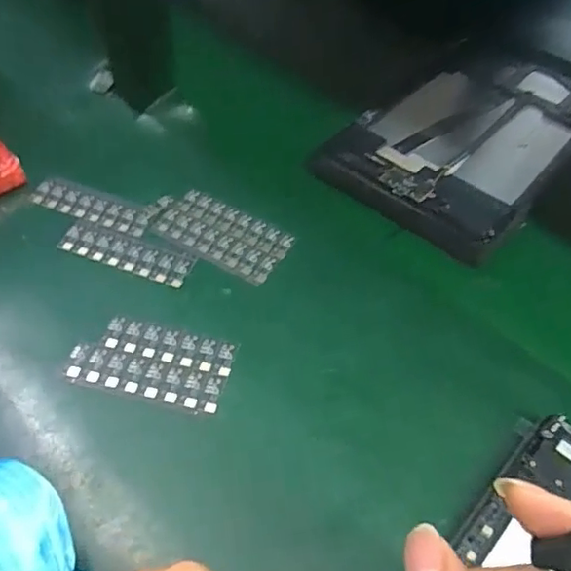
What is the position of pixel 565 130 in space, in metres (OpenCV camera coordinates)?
(0.235, -0.130, 0.483)

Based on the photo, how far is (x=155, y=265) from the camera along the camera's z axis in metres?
0.393

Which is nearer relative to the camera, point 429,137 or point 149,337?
point 149,337

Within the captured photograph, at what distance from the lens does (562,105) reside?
506 millimetres

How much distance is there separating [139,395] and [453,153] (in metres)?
0.303

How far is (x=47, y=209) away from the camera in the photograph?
0.426 meters

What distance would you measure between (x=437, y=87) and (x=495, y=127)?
0.067 m

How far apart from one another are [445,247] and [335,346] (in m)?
0.120

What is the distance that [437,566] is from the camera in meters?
0.161

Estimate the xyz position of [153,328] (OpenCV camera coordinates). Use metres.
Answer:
(-0.082, 0.027, 0.359)

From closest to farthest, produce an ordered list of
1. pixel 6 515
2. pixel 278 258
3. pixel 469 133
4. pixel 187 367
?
pixel 6 515 → pixel 187 367 → pixel 278 258 → pixel 469 133

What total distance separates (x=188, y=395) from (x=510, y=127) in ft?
1.131

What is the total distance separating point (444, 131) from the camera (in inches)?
18.65

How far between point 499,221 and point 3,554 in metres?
0.353

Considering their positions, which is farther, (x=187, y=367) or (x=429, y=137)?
(x=429, y=137)

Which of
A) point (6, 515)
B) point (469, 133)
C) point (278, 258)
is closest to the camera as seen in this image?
point (6, 515)

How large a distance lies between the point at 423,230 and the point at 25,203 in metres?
0.295

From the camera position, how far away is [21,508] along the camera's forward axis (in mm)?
233

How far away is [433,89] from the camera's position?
50.6 cm

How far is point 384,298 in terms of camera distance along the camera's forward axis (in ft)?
1.294

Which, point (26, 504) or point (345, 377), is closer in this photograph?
point (26, 504)

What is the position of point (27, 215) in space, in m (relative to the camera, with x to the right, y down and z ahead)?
(-0.191, -0.052, 0.426)

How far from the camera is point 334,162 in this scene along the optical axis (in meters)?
0.446
